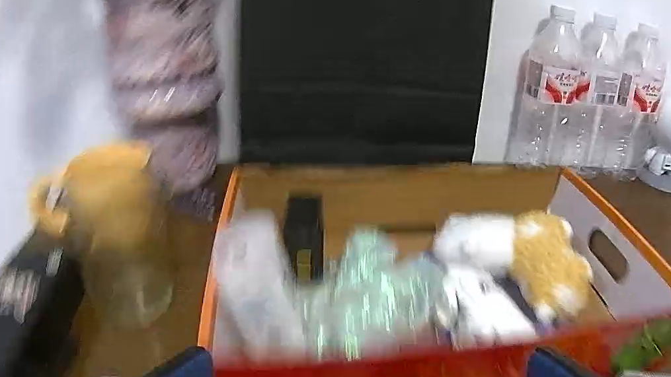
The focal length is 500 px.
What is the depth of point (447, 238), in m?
0.402
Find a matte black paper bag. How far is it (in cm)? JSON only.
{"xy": [369, 30], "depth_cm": 45.9}
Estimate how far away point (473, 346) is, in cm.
26.0
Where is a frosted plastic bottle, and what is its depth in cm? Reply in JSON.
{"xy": [257, 281], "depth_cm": 29.2}
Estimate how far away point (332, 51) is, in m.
0.467
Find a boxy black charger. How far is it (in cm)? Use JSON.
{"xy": [305, 235], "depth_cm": 37.7}
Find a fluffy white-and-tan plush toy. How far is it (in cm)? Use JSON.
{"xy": [528, 248], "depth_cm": 37.9}
